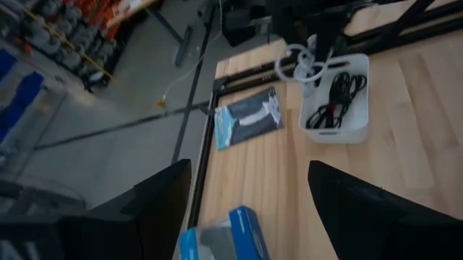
Query: How long is the white bin in reality? Use inches. Leave out the unit.
Result: 8.3
Query: How wide is the white bin from the gripper's point of view? Use inches. Leave out the unit.
Result: 5.8
